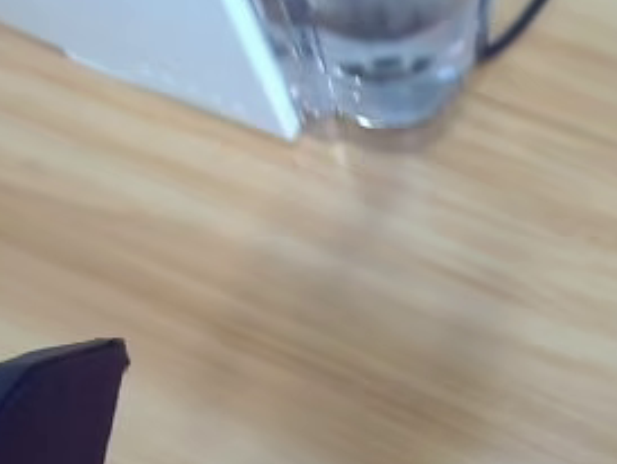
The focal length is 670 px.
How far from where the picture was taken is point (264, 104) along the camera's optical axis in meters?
0.30

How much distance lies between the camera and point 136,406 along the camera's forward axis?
0.31m

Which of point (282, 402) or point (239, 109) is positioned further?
point (239, 109)

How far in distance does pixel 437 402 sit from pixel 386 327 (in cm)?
4.1

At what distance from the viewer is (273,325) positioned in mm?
306

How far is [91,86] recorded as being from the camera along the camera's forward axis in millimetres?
361

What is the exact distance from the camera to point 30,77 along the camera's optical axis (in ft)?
1.21

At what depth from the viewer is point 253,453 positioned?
289mm

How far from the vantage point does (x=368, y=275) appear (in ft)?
1.00

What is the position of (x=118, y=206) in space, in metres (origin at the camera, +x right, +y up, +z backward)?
(-0.089, 0.011, -0.339)

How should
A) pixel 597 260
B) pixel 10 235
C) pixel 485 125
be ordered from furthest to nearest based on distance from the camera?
pixel 10 235, pixel 485 125, pixel 597 260

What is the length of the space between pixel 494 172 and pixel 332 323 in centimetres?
10.1

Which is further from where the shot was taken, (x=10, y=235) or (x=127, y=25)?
(x=10, y=235)

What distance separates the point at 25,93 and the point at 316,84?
6.38 inches

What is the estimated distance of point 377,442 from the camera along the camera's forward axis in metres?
0.28

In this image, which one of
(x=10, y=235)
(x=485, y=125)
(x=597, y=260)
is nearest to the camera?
(x=597, y=260)

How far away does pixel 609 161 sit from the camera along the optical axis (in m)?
0.30

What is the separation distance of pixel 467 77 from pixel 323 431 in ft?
0.56

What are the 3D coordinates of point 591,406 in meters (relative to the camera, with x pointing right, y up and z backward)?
(0.121, -0.073, -0.269)

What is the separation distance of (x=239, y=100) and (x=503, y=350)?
157mm

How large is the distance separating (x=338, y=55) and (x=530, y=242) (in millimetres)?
116

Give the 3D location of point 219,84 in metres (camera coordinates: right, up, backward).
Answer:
(-0.037, 0.060, -0.308)
